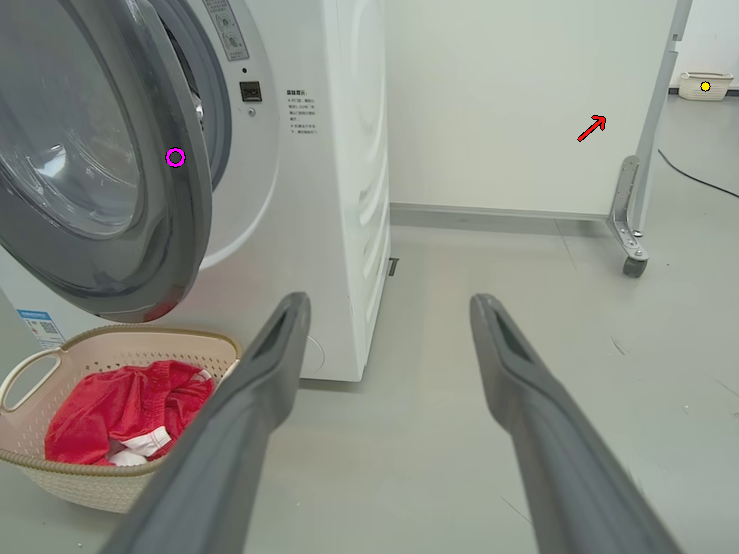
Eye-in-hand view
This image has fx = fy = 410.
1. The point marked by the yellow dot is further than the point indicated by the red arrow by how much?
1512 millimetres behind.
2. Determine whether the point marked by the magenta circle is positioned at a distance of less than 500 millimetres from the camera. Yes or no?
yes
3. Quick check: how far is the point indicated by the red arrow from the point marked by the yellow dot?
Looks like 2286 millimetres.
